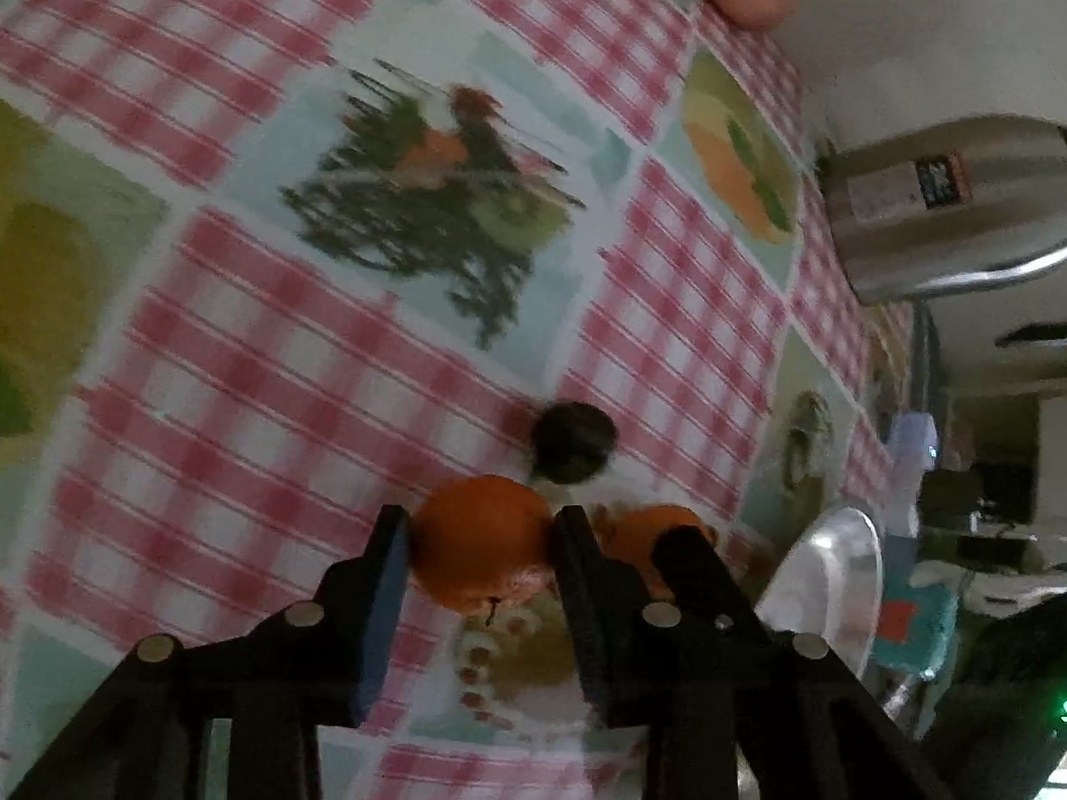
Side to side, the width of the dark plum is about 3 cm.
Between the orange tangerine and the steel tray, the one that comes first in depth is the orange tangerine.
